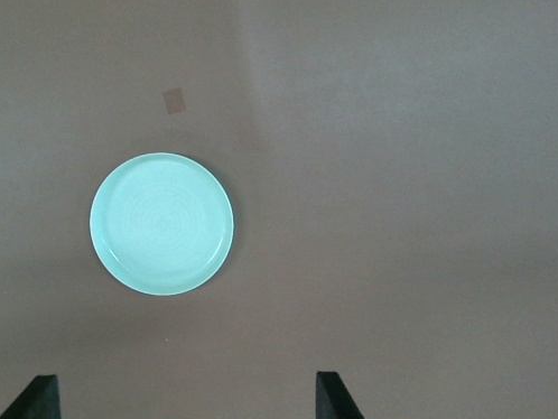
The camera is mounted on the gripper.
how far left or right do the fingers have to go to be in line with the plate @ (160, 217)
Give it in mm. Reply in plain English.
The off-center distance of the plate @ (160, 217) from the gripper centerline is 65 millimeters to the left.

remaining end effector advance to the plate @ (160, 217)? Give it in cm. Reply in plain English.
The plate @ (160, 217) lies ahead of the gripper tips, along the gripper axis, by 41.0 centimeters.

